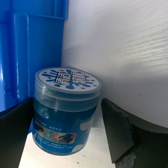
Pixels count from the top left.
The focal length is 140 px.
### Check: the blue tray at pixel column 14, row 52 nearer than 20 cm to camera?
Yes

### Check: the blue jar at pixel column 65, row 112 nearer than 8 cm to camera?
No

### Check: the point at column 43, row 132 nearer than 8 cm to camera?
No

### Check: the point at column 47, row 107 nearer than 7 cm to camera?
No

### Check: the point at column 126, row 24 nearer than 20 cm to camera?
Yes

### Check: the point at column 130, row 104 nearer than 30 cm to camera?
Yes

